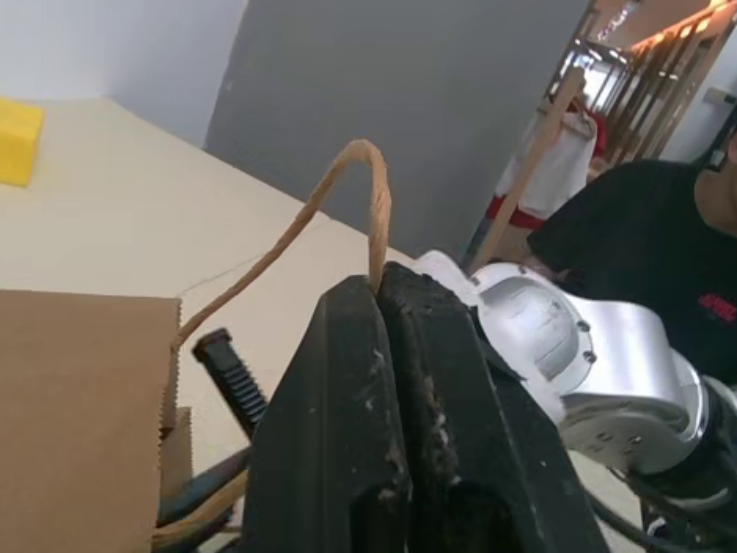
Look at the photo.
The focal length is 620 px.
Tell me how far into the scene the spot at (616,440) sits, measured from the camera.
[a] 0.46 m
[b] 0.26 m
b

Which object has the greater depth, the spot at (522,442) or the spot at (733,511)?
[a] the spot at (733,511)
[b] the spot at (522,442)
a

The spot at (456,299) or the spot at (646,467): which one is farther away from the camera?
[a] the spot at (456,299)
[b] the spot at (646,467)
b

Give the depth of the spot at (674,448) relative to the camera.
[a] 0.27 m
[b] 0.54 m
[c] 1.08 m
a

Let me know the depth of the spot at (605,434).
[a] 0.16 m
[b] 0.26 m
b

